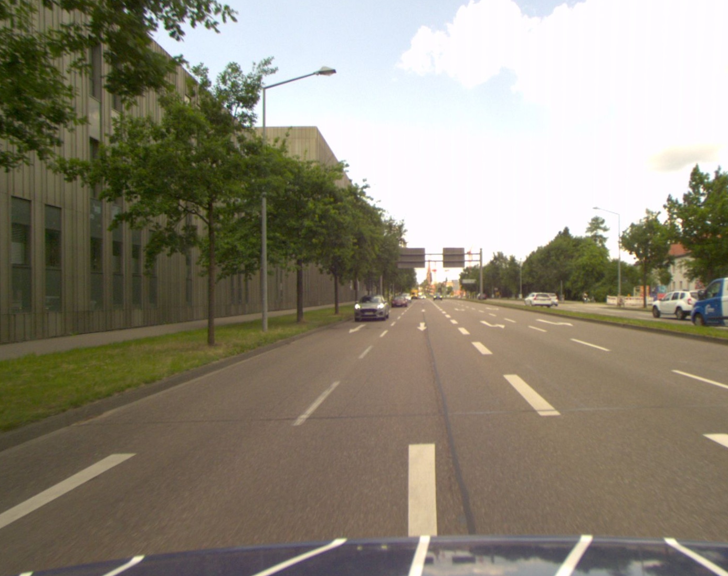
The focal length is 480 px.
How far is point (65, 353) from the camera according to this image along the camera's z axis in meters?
14.6

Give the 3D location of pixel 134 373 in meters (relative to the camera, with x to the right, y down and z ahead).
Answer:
(-4.56, 1.77, 10.44)

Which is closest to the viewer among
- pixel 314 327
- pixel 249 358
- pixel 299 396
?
pixel 299 396

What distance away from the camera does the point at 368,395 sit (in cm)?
802

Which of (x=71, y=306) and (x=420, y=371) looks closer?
(x=420, y=371)

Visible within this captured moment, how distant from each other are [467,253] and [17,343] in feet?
194

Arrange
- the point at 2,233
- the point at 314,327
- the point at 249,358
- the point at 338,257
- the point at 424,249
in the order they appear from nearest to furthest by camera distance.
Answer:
the point at 249,358
the point at 2,233
the point at 314,327
the point at 338,257
the point at 424,249

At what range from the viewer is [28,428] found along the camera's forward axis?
6343 mm

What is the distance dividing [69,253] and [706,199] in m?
36.4

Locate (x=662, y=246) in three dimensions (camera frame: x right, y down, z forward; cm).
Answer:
(2566, -354, 3781)

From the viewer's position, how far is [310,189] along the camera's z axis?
21.9 meters

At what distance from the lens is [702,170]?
31126 mm

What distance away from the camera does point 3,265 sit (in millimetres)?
16168

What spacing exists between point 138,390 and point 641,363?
9.58 m

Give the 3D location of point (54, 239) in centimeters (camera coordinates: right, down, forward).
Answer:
(-1061, -167, 1844)

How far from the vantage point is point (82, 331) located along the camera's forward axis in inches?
767

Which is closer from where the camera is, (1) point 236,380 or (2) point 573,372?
(2) point 573,372

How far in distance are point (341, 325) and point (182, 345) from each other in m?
11.2

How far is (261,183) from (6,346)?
366 inches

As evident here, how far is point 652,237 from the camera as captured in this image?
128ft

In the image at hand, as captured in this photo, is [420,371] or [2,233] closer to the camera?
[420,371]

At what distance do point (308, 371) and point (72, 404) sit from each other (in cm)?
444

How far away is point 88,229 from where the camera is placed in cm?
1982
